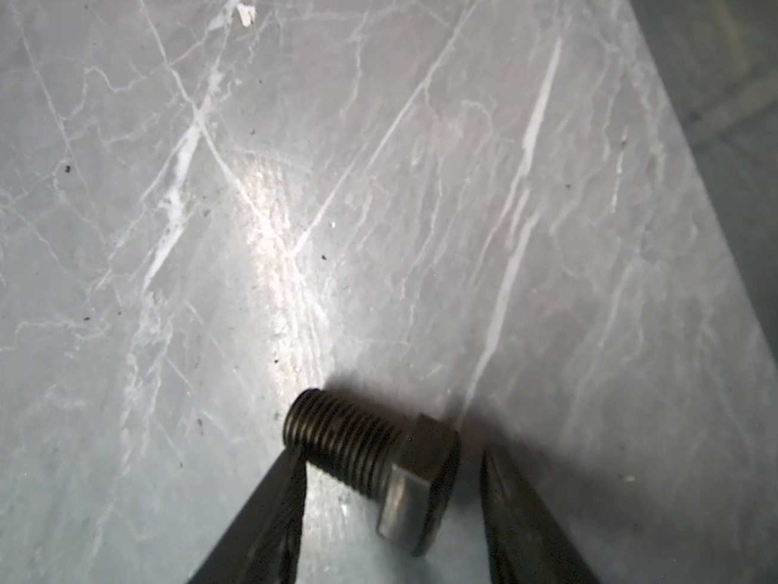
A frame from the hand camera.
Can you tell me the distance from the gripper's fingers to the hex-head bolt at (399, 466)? 0.015 m
